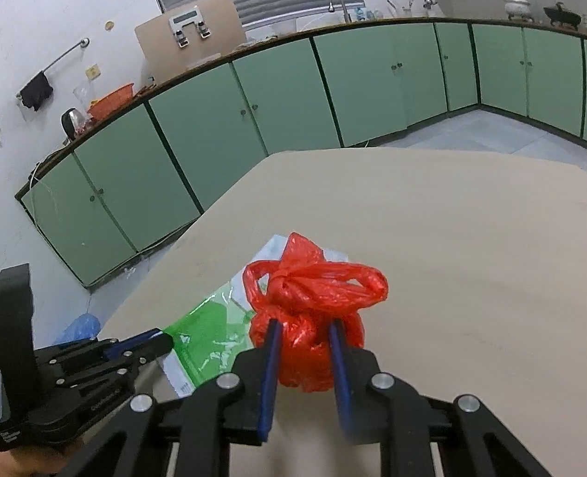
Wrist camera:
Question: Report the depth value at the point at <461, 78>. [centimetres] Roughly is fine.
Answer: 158

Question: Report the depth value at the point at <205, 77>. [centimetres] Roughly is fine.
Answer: 114

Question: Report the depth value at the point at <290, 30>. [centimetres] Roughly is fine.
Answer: 118

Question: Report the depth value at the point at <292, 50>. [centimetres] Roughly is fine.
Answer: 120

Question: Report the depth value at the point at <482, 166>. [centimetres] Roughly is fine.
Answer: 30

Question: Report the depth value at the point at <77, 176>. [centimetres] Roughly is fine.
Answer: 109

